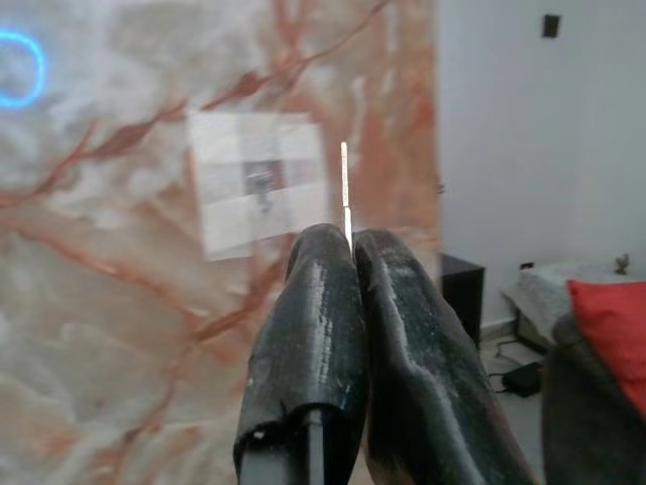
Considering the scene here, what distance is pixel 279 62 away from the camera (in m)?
0.31

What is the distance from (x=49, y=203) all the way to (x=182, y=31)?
144 millimetres

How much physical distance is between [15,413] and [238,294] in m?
0.16

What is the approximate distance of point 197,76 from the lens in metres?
0.29

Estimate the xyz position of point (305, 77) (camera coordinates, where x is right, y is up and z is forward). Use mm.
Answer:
(-11, 124, 319)

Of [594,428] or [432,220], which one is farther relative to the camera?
[594,428]

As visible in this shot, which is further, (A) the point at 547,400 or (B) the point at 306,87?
(A) the point at 547,400

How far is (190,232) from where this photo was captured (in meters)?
0.29

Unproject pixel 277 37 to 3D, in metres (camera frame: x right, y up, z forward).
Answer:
(-0.032, 0.149, 0.307)

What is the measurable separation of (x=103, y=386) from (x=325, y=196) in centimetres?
21.4

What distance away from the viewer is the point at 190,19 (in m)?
0.28

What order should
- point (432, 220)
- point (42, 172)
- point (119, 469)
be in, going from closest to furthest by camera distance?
1. point (42, 172)
2. point (119, 469)
3. point (432, 220)

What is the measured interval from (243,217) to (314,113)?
3.97 inches

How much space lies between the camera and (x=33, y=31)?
0.808ft

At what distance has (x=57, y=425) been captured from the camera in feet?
0.89

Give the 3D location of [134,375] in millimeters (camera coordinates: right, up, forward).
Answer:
(-132, -100, 288)

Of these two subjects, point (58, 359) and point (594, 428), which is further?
point (594, 428)

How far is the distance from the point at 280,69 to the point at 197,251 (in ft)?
0.49

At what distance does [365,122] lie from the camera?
1.131 ft

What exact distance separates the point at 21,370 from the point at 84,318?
47 millimetres

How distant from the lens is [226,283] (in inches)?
12.11

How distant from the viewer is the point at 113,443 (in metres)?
0.29

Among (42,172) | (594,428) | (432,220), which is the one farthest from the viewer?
(594,428)
